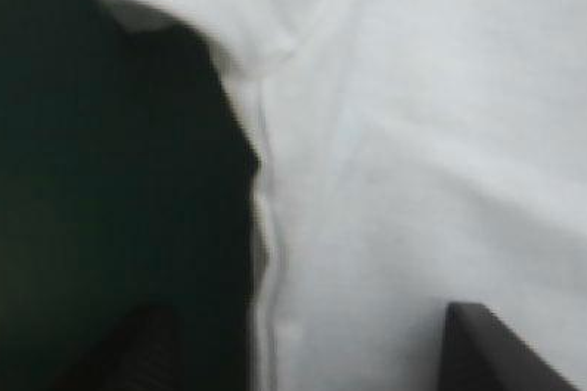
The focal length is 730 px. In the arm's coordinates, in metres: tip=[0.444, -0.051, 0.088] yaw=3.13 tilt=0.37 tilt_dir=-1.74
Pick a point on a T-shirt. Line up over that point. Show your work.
T-shirt: at (499, 59)
Going straight down, the gripper lands at: (315, 343)
Gap right in the picture ~ 0.035 m
Gap up in the picture ~ 0.049 m
Picture right, in the arm's axes = (cos(yaw), sin(yaw)) = (cos(3.13), sin(3.13)) = (-1.000, 0.012)
Picture up, in the arm's axes = (-sin(yaw), cos(yaw)) = (-0.012, -1.000)
Move = gap right * picture right + gap up * picture up = 0.035 * (-1.000, 0.012) + 0.049 * (-0.012, -1.000) = (-0.036, -0.049) m
Goal = tip + move = (0.444, -0.051) + (-0.036, -0.049) = (0.408, -0.100) m
Length of the move = sqrt((-0.036)**2 + (-0.049)**2) = 0.061 m
Lined up already (within 0.02 m)? 0.061 >= 0.02, so no
